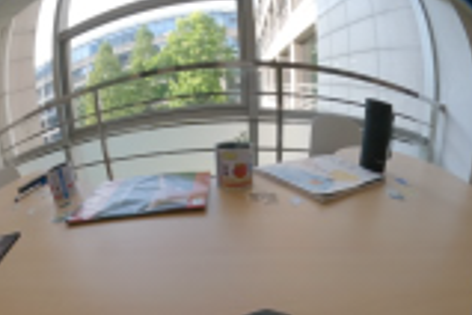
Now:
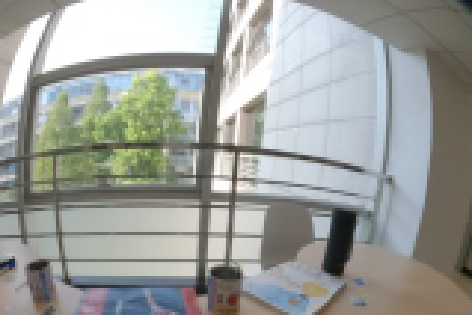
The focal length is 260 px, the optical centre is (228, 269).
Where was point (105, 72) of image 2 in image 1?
[134, 14]
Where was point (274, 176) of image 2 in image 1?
[321, 93]
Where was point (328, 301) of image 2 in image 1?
[356, 186]
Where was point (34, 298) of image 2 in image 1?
[54, 197]
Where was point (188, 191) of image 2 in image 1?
[234, 108]
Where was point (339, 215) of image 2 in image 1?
[373, 106]
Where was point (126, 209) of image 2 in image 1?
[171, 130]
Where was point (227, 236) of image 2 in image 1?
[277, 150]
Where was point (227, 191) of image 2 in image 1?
[274, 108]
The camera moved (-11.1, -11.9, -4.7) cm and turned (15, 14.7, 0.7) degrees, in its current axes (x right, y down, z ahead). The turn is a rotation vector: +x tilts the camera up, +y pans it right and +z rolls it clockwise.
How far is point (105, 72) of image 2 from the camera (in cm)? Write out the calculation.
In image 1: (134, 14)
Lens distortion: too large to triangulate
Estimated depth ≈ 130.9 cm
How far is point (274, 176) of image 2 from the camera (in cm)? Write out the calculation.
In image 1: (321, 93)
Lens distortion: too large to triangulate
Estimated depth ≈ 184.3 cm
